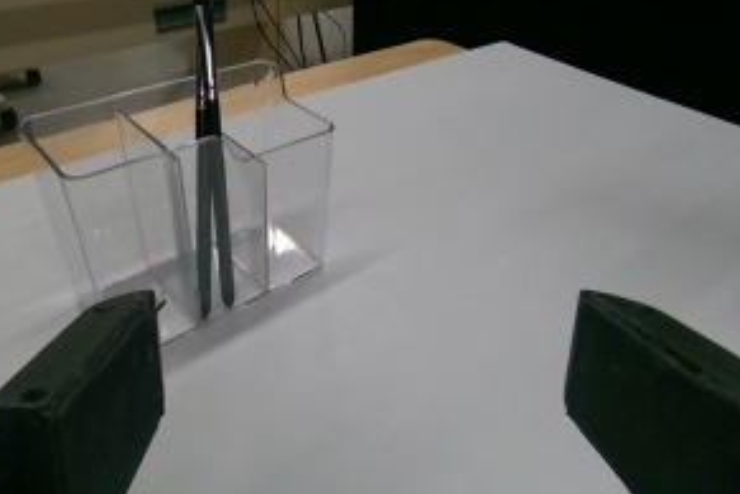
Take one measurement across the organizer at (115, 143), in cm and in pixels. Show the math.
True span ≈ 11.5 cm
Edge pixels: (160, 84), (239, 307)
Span in pixels = √((239 − 160)² + (307 − 84)²) = 237 px
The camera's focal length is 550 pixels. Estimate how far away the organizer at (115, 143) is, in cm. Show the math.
Depth = focal length × true span / span in pixels = 550 × 11.5 / 237 = 26.7 cm
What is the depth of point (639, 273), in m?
0.324
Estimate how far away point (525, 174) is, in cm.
40.6
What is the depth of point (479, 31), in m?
1.362
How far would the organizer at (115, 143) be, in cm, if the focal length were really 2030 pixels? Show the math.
Depth = focal length × true span / span in pixels = 2030 × 11.5 / 237 = 98.5 cm
